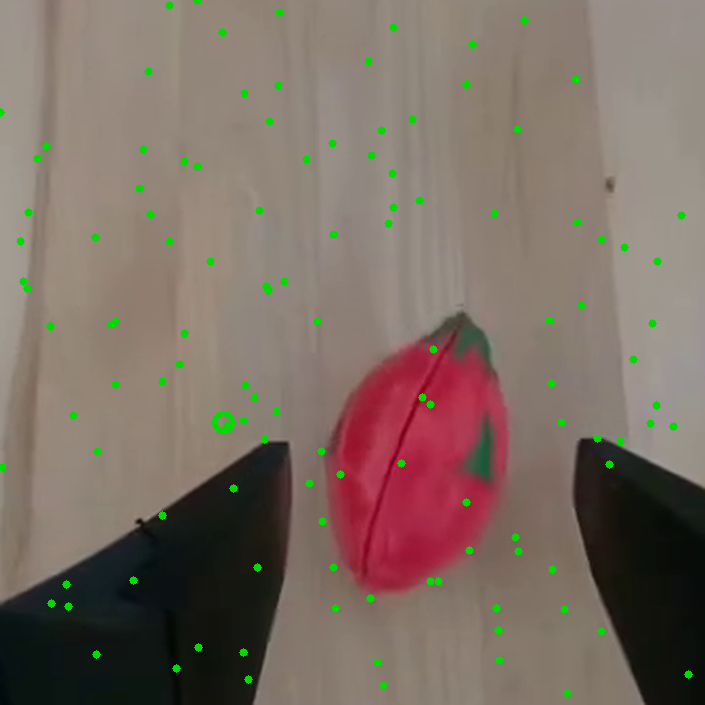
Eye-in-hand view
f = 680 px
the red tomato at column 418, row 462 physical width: 46 millimeters
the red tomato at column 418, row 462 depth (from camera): 166 millimeters
